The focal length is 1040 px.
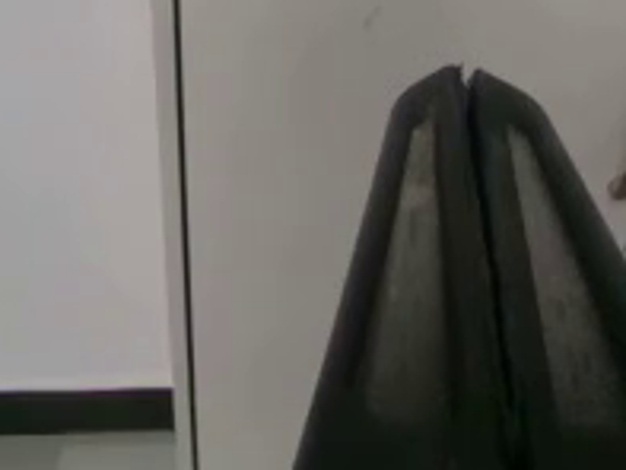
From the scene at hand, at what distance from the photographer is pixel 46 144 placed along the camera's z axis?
89.8 cm

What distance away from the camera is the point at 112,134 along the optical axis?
0.896 meters

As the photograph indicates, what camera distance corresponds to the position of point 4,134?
89.0cm

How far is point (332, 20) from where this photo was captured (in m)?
0.463

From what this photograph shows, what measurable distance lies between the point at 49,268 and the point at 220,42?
59.4 centimetres

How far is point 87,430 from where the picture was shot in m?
1.180

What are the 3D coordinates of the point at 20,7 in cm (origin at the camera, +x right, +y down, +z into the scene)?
(-22.4, -17.5, 80.2)

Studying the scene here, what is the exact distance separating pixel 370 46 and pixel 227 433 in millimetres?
315

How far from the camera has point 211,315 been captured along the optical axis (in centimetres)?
59.9

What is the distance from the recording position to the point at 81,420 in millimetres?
1171

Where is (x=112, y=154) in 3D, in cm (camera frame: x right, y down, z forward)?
(-17.2, -7.1, 91.1)

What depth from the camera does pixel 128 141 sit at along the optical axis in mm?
898

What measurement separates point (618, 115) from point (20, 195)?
58.5 cm

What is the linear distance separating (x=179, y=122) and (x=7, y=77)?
1.341 ft

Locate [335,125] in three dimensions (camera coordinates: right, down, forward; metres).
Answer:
(0.011, -0.054, 0.507)

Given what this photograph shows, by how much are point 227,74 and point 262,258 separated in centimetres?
12.8

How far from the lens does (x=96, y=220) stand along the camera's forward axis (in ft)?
3.170

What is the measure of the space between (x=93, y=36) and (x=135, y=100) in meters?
0.067
